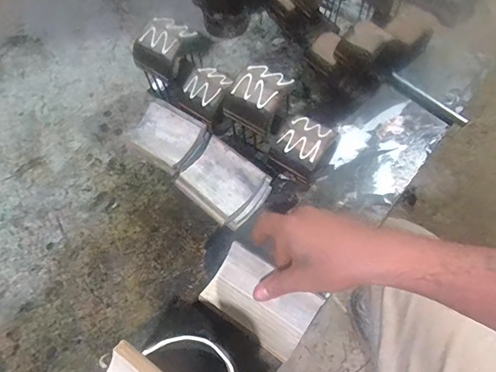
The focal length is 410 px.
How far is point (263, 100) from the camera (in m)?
0.451
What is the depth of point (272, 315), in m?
0.426
